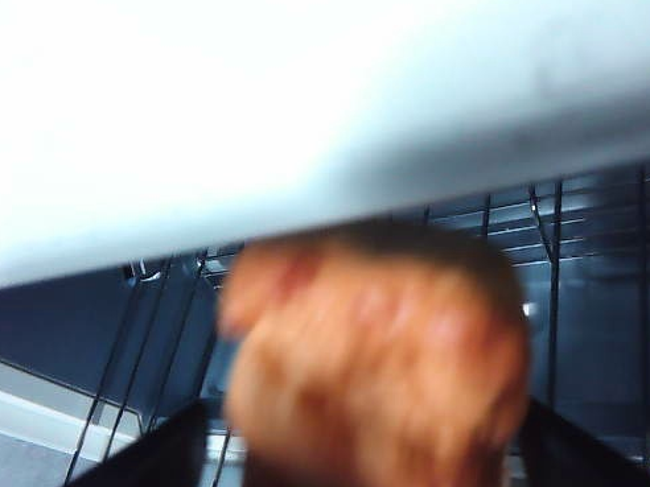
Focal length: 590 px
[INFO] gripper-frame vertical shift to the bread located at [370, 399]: up 2 cm
